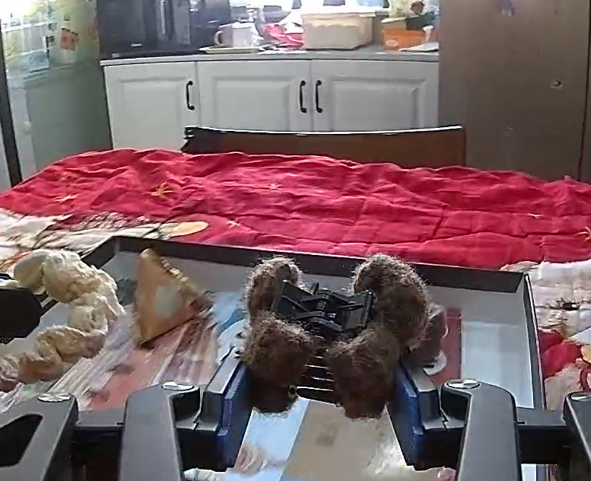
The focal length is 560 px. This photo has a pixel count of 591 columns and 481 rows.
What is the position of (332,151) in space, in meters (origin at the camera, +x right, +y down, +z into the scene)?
(0.059, -0.145, 0.910)

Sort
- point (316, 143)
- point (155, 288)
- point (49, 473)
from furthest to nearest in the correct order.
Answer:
point (316, 143) > point (155, 288) > point (49, 473)

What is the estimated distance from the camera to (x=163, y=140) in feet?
7.216

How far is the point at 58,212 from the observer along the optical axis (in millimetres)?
620

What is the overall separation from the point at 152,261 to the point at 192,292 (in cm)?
3.5

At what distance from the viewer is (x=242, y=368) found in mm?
123

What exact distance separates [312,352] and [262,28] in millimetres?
2128

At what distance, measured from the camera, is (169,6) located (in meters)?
1.990

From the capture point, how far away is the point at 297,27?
207.6 cm

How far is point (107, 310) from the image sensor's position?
193mm

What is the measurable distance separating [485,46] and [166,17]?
1248mm

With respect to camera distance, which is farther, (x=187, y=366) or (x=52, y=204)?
(x=52, y=204)

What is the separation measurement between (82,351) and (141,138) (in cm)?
218.2

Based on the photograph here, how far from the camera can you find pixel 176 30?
2021 mm

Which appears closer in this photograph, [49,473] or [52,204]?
[49,473]

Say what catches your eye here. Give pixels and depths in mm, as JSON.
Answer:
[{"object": "brown fuzzy hair clip", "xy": [325, 321], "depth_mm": 136}, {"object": "red-quilted table", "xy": [401, 199], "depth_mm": 596}]

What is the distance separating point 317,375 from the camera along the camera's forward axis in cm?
12.8

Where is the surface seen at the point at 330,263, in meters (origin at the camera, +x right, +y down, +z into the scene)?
(0.025, 0.016, 0.402)
